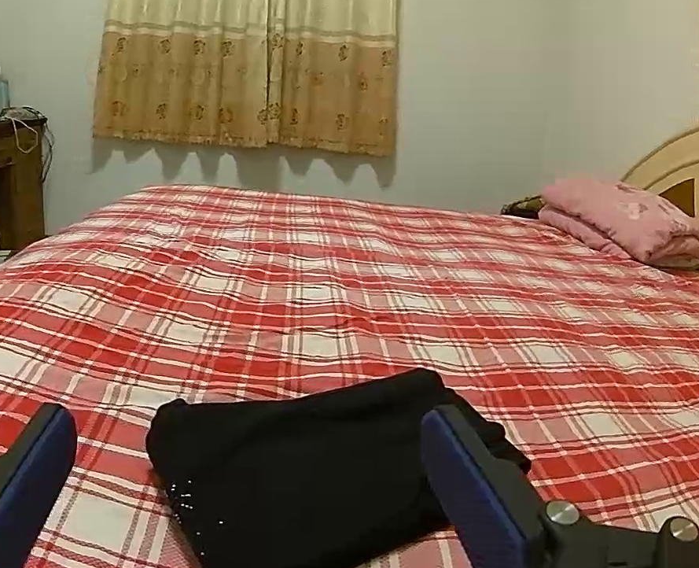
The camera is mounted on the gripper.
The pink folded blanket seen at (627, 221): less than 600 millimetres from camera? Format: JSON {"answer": false}
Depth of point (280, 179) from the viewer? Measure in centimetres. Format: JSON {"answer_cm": 240.1}
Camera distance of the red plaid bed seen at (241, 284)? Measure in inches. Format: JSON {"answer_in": 28.8}
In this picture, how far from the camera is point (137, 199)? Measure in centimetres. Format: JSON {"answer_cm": 123.0}
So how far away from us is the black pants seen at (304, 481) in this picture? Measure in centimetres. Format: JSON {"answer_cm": 32.2}
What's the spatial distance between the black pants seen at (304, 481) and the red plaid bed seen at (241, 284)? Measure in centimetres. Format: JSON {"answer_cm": 45.5}
